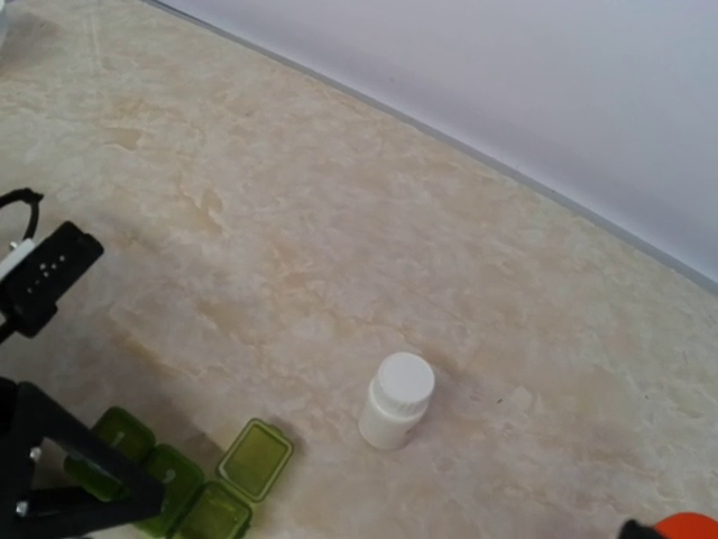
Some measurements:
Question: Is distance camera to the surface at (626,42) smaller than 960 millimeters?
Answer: Yes.

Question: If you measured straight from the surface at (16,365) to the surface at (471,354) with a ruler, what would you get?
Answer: 28.6 centimeters.

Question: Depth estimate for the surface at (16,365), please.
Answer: 31.3 centimeters.

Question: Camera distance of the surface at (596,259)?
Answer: 44.7 centimeters.

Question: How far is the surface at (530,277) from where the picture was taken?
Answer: 42.3 centimeters.

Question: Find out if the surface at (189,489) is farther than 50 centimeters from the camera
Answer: No.

